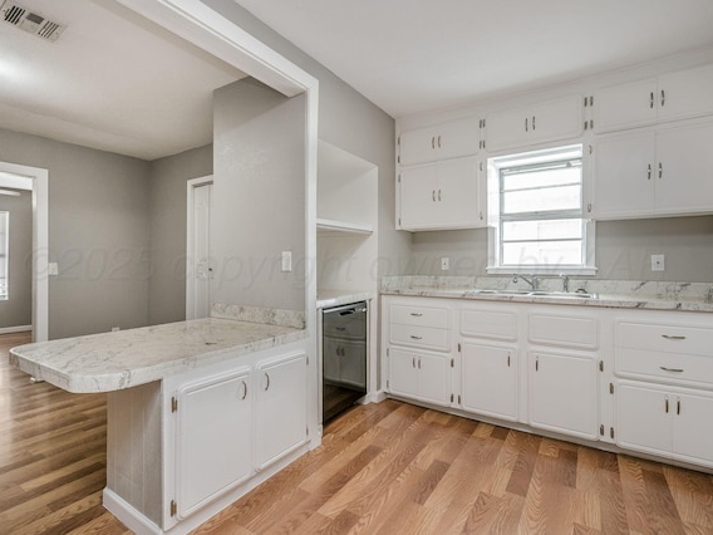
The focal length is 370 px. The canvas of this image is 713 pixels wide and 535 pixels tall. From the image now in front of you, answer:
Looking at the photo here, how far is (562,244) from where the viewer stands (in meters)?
3.16

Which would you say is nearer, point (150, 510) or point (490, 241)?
point (150, 510)

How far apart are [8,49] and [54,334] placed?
2.95 m

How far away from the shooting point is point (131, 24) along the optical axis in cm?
208

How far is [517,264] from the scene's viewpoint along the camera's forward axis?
3325 mm

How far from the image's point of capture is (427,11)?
81.9 inches

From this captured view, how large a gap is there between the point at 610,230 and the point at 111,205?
534 centimetres

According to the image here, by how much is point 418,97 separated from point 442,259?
58.4 inches

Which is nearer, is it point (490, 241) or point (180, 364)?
point (180, 364)

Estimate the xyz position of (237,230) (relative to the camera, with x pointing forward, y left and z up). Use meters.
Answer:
(2.66, 0.87, 0.27)

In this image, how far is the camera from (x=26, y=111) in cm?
325

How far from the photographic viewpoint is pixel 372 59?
101 inches

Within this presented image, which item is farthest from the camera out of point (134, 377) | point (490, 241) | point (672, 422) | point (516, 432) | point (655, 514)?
point (490, 241)

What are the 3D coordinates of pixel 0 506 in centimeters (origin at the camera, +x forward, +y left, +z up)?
(178, 177, -119)

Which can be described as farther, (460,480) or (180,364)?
(460,480)

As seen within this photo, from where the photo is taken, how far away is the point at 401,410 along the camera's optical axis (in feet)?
10.2

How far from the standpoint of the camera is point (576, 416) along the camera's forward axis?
250 cm

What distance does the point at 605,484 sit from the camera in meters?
2.09

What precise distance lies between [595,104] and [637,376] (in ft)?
6.28

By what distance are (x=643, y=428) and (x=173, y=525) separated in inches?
104

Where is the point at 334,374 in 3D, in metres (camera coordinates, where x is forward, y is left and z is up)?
(2.81, 0.17, -0.82)

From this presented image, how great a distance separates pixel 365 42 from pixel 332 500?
269cm

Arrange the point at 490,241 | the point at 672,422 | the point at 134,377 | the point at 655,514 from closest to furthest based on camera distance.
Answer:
the point at 134,377 → the point at 655,514 → the point at 672,422 → the point at 490,241
